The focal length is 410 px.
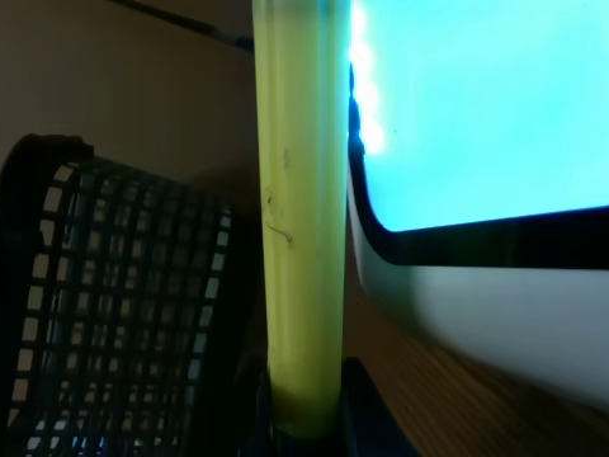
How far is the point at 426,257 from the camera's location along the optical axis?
0.070 m

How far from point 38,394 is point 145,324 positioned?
12.9 centimetres

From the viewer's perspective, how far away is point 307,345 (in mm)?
74

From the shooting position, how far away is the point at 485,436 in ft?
0.206

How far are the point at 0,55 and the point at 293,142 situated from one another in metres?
0.926

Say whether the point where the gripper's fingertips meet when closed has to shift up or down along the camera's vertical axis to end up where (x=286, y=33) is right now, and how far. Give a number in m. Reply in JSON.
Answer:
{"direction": "up", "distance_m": 0.063}

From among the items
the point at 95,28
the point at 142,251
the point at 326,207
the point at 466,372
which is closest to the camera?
the point at 326,207

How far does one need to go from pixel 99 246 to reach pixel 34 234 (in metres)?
0.061

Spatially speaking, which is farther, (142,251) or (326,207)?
(142,251)

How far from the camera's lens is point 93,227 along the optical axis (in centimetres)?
44.5

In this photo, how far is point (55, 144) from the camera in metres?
0.455

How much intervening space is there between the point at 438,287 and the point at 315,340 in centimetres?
2.4

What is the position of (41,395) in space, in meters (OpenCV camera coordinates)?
(-0.287, 0.182, 0.451)

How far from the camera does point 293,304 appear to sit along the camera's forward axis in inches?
2.87

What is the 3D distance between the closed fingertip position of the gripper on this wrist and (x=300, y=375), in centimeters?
2.1

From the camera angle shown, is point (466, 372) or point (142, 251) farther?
point (142, 251)

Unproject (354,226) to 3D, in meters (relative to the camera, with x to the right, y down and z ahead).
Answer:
(0.012, 0.000, 0.096)

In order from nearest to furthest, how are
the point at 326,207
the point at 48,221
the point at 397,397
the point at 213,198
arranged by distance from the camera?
the point at 326,207 → the point at 397,397 → the point at 48,221 → the point at 213,198

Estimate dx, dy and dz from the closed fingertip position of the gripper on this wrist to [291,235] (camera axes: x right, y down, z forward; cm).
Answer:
(-0.4, -3.3, -2.5)

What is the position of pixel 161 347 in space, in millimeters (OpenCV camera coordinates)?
(-169, 141, 491)

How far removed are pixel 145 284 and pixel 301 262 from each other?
0.442 meters

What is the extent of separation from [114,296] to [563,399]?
0.452 metres

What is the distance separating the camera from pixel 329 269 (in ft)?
0.238

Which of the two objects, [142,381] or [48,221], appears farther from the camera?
[142,381]

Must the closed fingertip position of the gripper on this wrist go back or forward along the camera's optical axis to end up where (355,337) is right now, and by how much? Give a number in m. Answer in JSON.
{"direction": "forward", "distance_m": 0.126}

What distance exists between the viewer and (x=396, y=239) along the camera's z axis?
80 mm

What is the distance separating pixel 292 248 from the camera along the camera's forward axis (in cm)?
7.1
